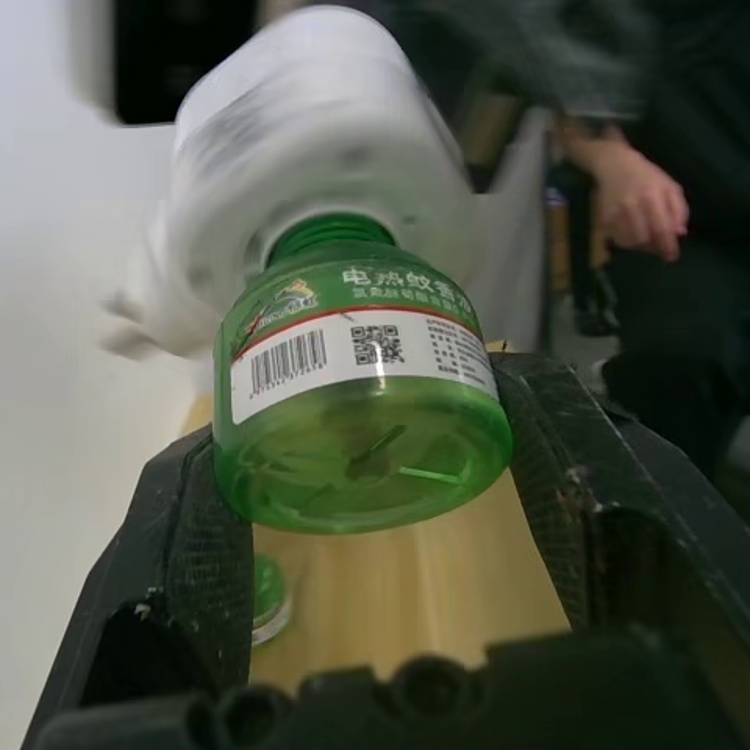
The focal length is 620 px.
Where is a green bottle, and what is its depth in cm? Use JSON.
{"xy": [361, 421], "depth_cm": 7.4}
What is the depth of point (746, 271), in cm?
86.5
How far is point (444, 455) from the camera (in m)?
0.08
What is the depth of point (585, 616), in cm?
6.6
